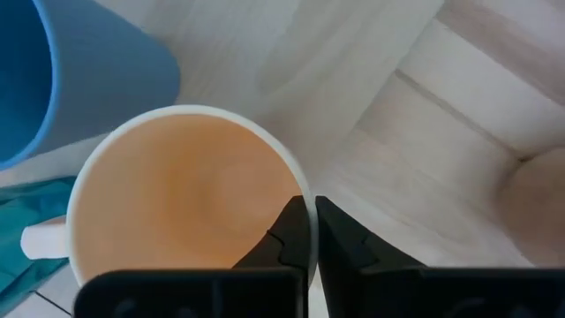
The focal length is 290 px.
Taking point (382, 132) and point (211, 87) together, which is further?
point (382, 132)

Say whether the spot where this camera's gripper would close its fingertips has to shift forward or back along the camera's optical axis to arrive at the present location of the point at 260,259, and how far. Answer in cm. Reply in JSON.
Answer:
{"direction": "back", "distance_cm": 4.8}

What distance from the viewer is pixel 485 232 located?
23.0 centimetres

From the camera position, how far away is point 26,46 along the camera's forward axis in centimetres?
14.4

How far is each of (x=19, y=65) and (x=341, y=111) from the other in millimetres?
177

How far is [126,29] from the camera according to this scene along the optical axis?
0.443 feet

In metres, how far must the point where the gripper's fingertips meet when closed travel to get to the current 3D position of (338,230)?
0.034

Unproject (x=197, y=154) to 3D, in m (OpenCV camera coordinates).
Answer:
(-0.042, -0.004, 0.137)

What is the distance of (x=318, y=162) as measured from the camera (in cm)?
19.5

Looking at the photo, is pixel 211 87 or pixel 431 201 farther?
pixel 431 201

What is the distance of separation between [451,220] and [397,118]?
0.095 meters

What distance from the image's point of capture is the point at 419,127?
0.222 meters

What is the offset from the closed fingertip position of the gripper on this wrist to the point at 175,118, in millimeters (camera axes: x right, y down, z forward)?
(-49, -35, -7)

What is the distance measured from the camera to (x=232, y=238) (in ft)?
0.510

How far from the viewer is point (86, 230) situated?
103mm

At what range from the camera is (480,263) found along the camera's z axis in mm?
236

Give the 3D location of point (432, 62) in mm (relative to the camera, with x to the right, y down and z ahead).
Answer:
(110, -74, 211)

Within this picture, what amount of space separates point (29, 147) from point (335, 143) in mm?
154

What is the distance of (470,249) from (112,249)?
10.10 inches

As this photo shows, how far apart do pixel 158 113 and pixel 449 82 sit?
20.7 cm

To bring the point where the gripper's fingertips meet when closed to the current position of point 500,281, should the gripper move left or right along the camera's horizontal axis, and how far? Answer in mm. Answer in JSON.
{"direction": "right", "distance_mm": 17}

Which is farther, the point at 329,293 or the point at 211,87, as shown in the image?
the point at 211,87

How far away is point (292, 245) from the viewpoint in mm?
68

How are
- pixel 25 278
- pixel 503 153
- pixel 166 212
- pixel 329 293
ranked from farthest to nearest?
pixel 503 153, pixel 25 278, pixel 166 212, pixel 329 293

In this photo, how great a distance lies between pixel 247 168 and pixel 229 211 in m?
0.027

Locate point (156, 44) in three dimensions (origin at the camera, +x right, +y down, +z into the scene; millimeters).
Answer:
(-77, -71, 171)

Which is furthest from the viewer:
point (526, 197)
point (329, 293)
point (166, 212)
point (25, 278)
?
point (526, 197)
